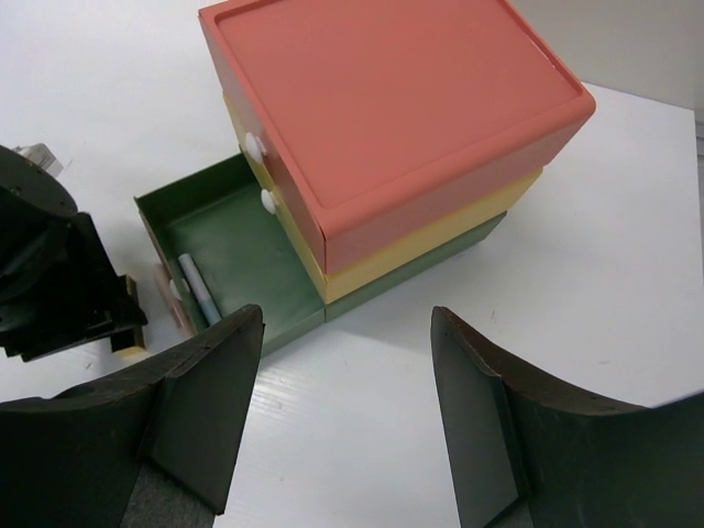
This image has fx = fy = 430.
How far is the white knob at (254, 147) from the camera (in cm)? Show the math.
True span ≈ 1.9 cm
Endpoints: (246, 135), (263, 159)
Span in the image = √((263 - 246)² + (159 - 135)²) = 29 px
Distance = focal length × true span / span in the image = 430 × 1.9 / 29 = 28.2 cm
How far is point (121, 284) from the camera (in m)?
0.373
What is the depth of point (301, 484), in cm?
38.0
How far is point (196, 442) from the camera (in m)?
0.092
